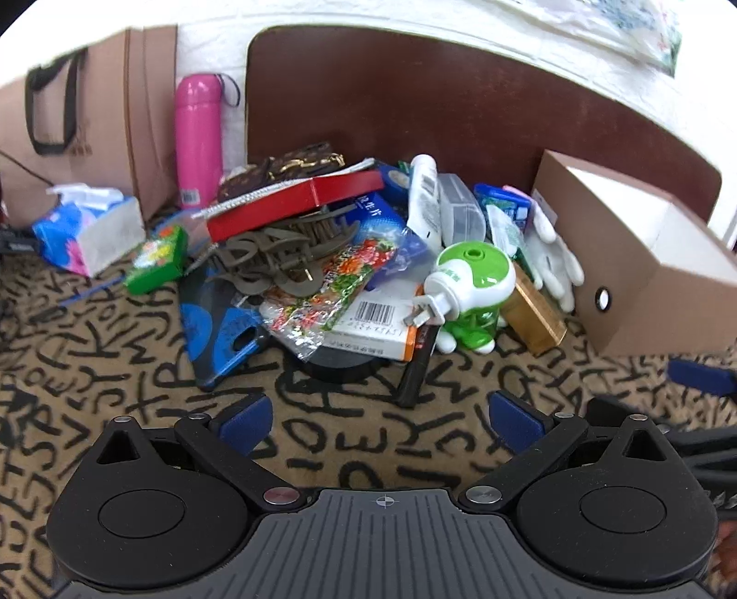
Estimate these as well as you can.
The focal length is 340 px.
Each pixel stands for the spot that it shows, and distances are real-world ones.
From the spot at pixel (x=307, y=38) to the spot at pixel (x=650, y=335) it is 20.1 in.
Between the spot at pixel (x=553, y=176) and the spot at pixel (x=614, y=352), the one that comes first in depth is the spot at pixel (x=614, y=352).
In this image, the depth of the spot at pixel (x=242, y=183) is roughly 13.5 in.
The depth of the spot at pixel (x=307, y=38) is 12.3 in.
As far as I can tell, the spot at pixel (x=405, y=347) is 8.9 in from the camera.
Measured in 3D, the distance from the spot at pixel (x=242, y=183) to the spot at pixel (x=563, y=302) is 14.7 in.
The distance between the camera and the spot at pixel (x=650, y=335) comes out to 10.7 in.
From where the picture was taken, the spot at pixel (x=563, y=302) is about 13.1 in away.
